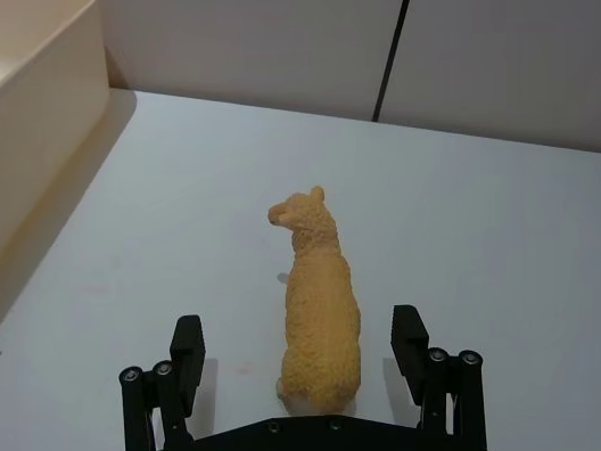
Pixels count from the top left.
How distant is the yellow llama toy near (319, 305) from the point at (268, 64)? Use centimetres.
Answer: ~22.3 cm
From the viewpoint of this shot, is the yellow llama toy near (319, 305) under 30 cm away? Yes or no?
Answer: yes
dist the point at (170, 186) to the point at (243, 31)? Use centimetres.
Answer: roughly 12.5 cm
